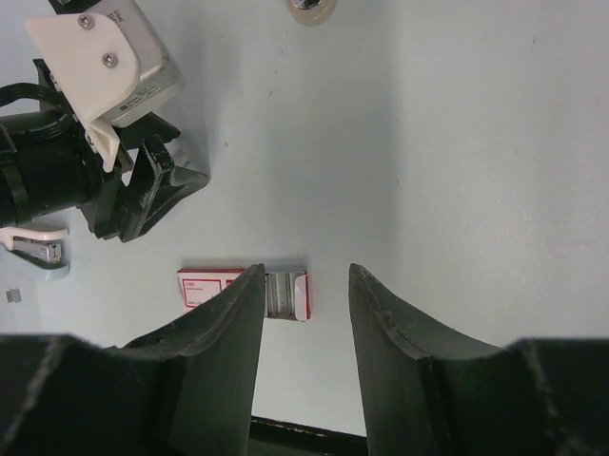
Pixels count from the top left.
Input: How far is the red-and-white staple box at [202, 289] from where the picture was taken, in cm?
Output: 32.8 centimeters.
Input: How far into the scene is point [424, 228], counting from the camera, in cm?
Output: 26.2 centimeters.
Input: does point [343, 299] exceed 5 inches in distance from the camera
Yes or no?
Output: Yes.
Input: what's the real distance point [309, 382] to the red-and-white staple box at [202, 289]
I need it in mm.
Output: 123 millimeters.
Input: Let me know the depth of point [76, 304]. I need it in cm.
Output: 40.7 centimeters.
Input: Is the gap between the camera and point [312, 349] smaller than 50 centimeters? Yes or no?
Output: Yes.
